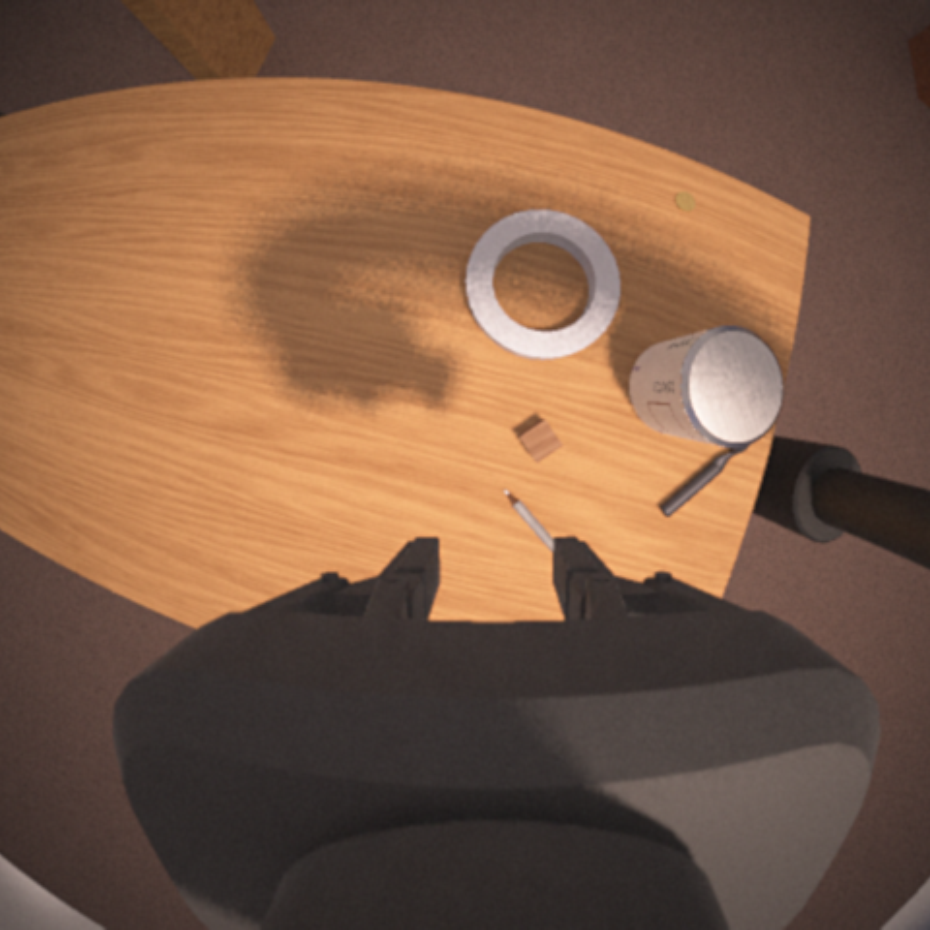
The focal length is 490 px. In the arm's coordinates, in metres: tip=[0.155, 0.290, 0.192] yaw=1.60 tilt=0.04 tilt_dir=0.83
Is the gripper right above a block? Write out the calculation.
Block: pixel (539, 440)
Going straight down, the gripper lands at: (487, 464)
Gap right in the image ≈ 0.037 m
Gap up in the image ≈ 0.020 m
Image right, in the arm's axes = (cos(yaw), sin(yaw)) = (cos(1.60), sin(1.60)) = (-0.029, 1.000)
Image up, in the arm's axes = (-sin(yaw), cos(yaw)) = (-1.000, -0.029)
Move = gap right × image right + gap up × image up = 0.037 × (-0.029, 1.000) + 0.020 × (-1.000, -0.029) = (-0.021, 0.036) m
Target = tip + move = (0.155, 0.290) + (-0.021, 0.036) = (0.134, 0.326) m
Length of the move = √((-0.021)² + 0.036²) = 0.042 m
Lined up (within 0.02 m)? 0.042 ≥ 0.02, so no
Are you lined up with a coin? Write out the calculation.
Coin: pixel (684, 200)
Going straight down, the gripper lands at: (487, 464)
Gap right in the image ≈ 0.165 m
Gap up in the image ≈ 0.222 m
Image right, in the arm's axes = (cos(yaw), sin(yaw)) = (cos(1.60), sin(1.60)) = (-0.029, 1.000)
Image up, in the arm's axes = (-sin(yaw), cos(yaw)) = (-1.000, -0.029)
Move = gap right × image right + gap up × image up = 0.165 × (-0.029, 1.000) + 0.222 × (-1.000, -0.029) = (-0.227, 0.159) m
Target = tip + move = (0.155, 0.290) + (-0.227, 0.159) = (-0.072, 0.449) m
Length of the move = √((-0.227)² + 0.159²) = 0.277 m
Lined up (within 0.02 m)? 0.277 ≥ 0.02, so no
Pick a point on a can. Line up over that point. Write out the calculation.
Can: pixel (710, 386)
Going straight down, the gripper lands at: (487, 464)
Gap right in the image ≈ 0.127 m
Gap up in the image ≈ 0.059 m
Image right, in the arm's axes = (cos(yaw), sin(yaw)) = (cos(1.60), sin(1.60)) = (-0.029, 1.000)
Image up, in the arm's axes = (-sin(yaw), cos(yaw)) = (-1.000, -0.029)
Move = gap right × image right + gap up × image up = 0.127 × (-0.029, 1.000) + 0.059 × (-1.000, -0.029) = (-0.063, 0.125) m
Target = tip + move = (0.155, 0.290) + (-0.063, 0.125) = (0.092, 0.415) m
Length of the move = √((-0.063)² + 0.125²) = 0.140 m
Lined up to begin with (within 0.02 m)? 0.140 ≥ 0.02, so no
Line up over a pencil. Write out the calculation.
Pencil: pixel (531, 520)
Going straight down, the gripper lands at: (487, 464)
Gap right in the image ≈ 0.034 m
Gap up in the image ≈ -0.043 m
Image right, in the arm's axes = (cos(yaw), sin(yaw)) = (cos(1.60), sin(1.60)) = (-0.029, 1.000)
Image up, in the arm's axes = (-sin(yaw), cos(yaw)) = (-1.000, -0.029)
Move = gap right × image right + gap up × image up = 0.034 × (-0.029, 1.000) + (-0.043) × (-1.000, -0.029) = (0.042, 0.035) m
Target = tip + move = (0.155, 0.290) + (0.042, 0.035) = (0.197, 0.325) m
Length of the move = √(0.042² + 0.035²) = 0.055 m
Lined up to begin with (within 0.02 m)? 0.055 ≥ 0.02, so no
